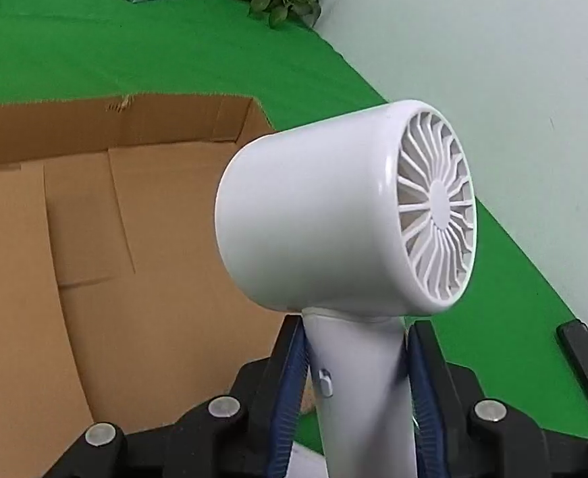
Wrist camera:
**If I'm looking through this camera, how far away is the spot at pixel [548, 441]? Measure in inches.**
Looks like 2.6 in.

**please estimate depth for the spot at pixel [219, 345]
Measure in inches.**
Roughly 13.5 in.

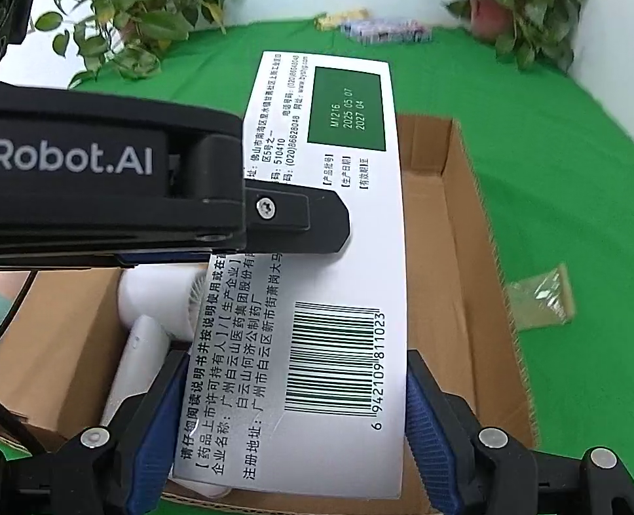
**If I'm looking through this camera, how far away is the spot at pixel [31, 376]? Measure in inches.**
Looks like 8.9 in.

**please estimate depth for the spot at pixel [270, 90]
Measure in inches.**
Roughly 6.6 in.

